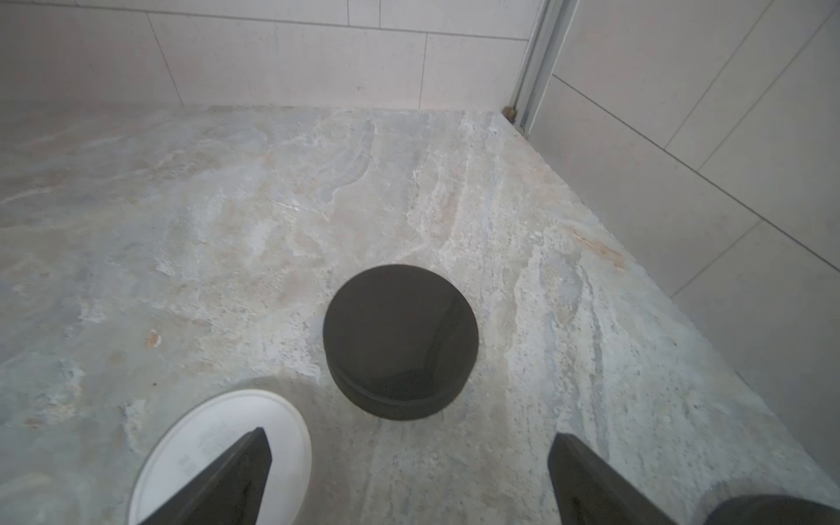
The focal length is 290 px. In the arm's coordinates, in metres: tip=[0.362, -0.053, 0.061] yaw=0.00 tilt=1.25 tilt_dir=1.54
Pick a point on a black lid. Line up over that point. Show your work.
Black lid: pixel (400, 329)
Where the gripper would land: (400, 484)
Offset right in the image ≈ -0.002 m
Offset up in the image ≈ 0.065 m
Image right, in the arm's axes = (cos(yaw), sin(yaw)) = (cos(0.00), sin(0.00)) = (1.000, 0.000)
Image up, in the arm's axes = (-sin(yaw), cos(yaw)) = (0.000, 1.000)
Move = offset right × image right + offset up × image up = -0.002 × (1.000, 0.000) + 0.065 × (0.000, 1.000) = (-0.002, 0.065) m
New position = tip + move = (0.362, -0.053) + (-0.002, 0.065) = (0.360, 0.012) m
Distance to move = √((-0.002)² + 0.065²) = 0.065 m
Lined up already (within 0.02 m)? 0.065 ≥ 0.02, so no
